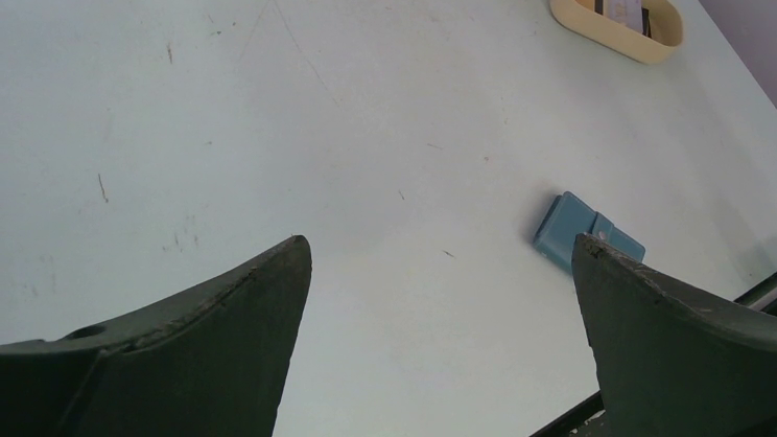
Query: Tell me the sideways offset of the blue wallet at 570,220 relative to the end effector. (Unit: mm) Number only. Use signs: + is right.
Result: 128
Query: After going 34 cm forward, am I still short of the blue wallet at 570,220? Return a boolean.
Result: false
